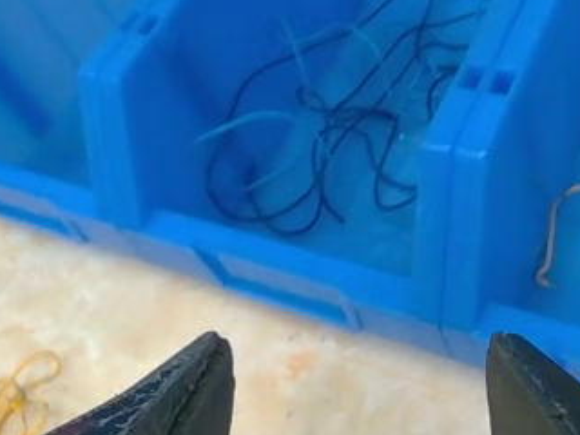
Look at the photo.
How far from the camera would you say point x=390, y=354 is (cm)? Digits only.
33.6
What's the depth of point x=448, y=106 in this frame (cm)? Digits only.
25.7
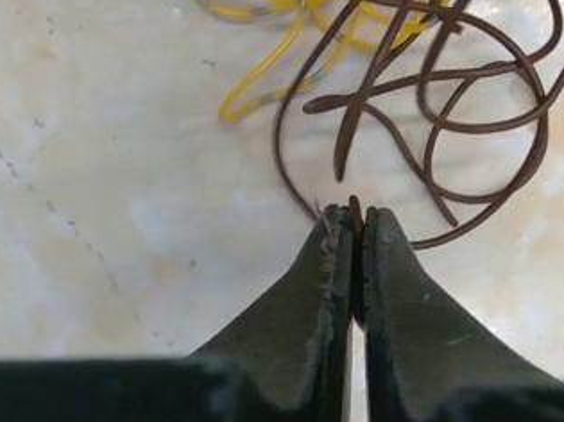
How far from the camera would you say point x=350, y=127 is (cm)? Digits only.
17.8
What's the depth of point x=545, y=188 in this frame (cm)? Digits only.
17.9
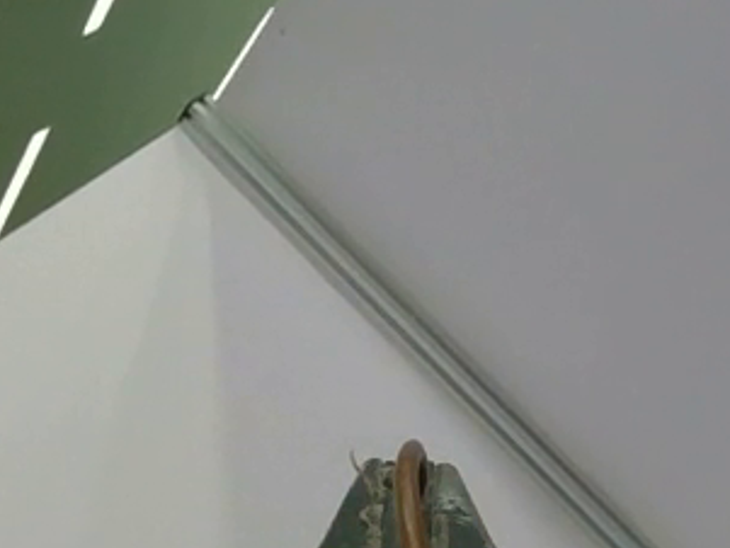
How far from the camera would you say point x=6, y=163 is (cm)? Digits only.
301.6
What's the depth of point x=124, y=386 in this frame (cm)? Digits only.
84.8
